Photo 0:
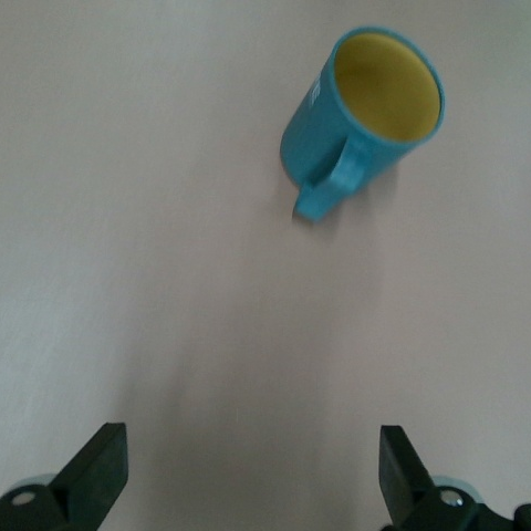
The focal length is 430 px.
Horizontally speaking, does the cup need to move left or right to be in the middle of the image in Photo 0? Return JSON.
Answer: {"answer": "left"}
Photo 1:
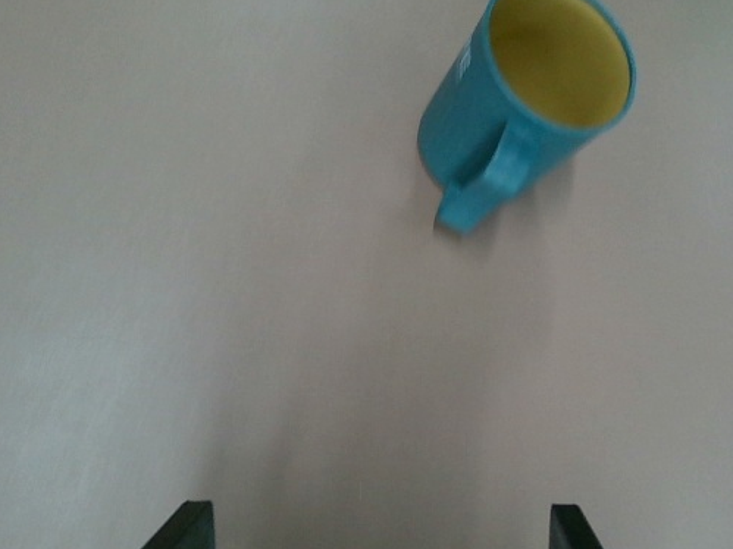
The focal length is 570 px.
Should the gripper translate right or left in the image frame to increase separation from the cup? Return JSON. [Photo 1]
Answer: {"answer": "left"}
